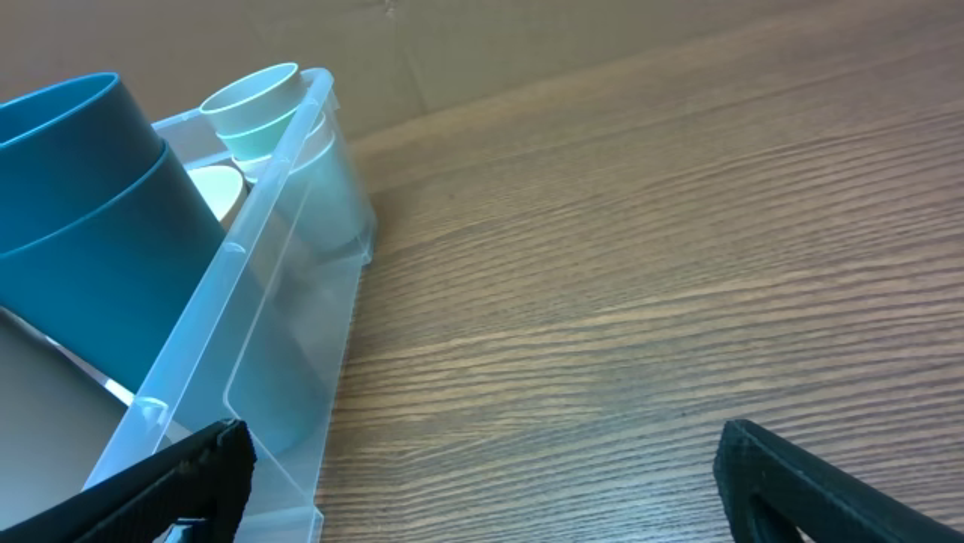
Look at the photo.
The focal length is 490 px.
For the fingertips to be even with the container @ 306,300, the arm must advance 18.6 cm.
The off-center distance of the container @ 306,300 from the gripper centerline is 10.4 cm left.
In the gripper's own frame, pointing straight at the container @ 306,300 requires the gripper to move down.
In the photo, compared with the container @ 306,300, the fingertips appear lower.
